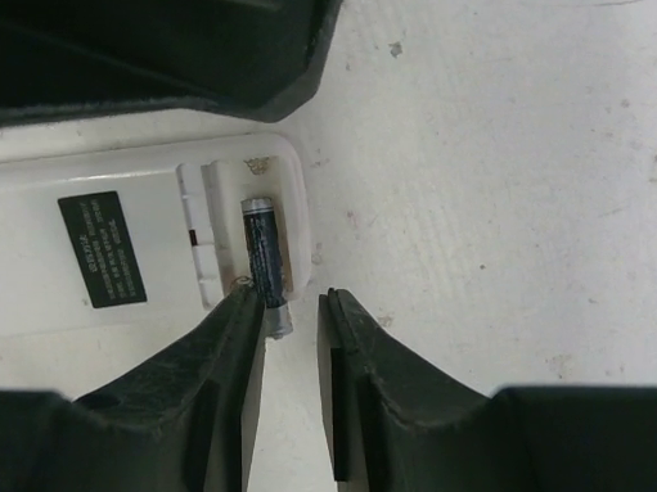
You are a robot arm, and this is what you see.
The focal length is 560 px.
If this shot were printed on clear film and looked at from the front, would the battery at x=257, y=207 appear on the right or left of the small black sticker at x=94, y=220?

right

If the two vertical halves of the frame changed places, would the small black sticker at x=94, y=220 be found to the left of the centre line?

no

